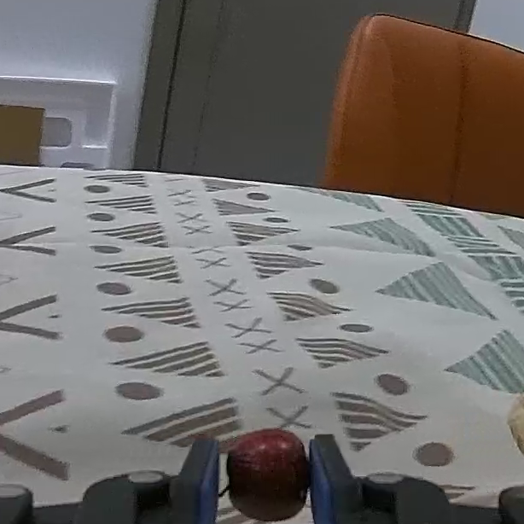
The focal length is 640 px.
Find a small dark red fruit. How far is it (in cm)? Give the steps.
Location: (266, 462)
Endpoints: (268, 428), (268, 521)
Span in pixels = 521 - 428 = 93 px
Physical span ≈ 2.1 cm
Distance from the camera = focal length · physical span / span in pixels = 640 · 2.1 / 93 = 14.5 cm
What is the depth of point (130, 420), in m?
0.244
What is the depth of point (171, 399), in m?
0.260
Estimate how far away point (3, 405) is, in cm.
23.6
